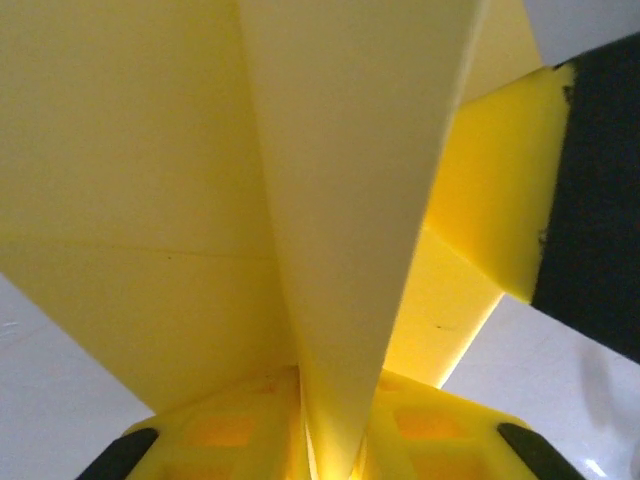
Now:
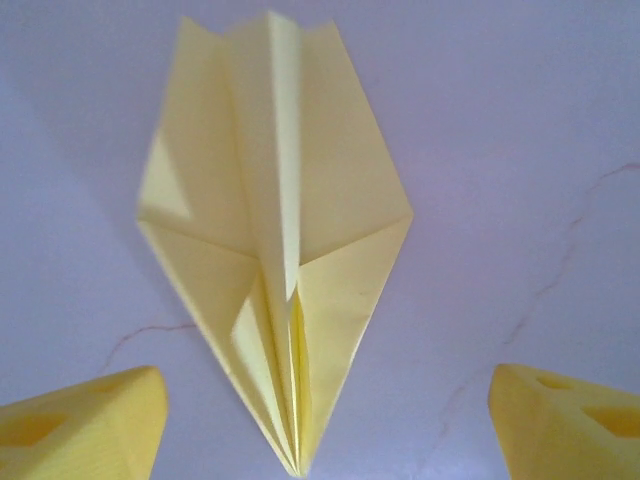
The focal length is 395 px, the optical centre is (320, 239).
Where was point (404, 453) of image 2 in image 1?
out of view
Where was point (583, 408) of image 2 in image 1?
on the gripper
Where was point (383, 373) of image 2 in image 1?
out of view
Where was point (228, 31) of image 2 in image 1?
out of view
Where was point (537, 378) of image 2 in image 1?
on the gripper
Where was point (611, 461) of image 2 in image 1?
on the gripper
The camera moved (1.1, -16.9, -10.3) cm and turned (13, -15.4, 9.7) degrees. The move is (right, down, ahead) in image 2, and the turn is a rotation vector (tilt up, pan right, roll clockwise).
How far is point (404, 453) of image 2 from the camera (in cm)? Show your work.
Match in image 1: out of view, so can't triangulate
Depth by eye: about 19.0 cm
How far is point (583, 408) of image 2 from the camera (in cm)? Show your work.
Match in image 1: it moves with the camera, so can't triangulate
Depth by eye: about 6.9 cm
